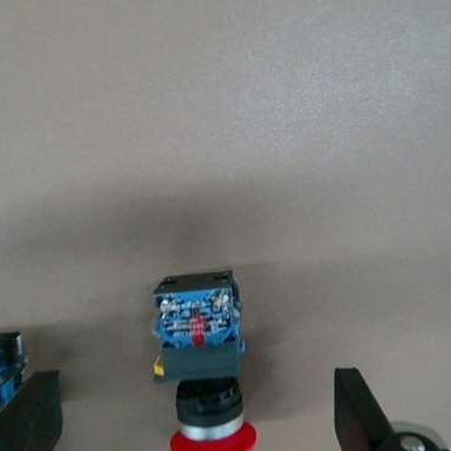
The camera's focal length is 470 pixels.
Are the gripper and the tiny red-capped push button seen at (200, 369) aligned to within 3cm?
yes

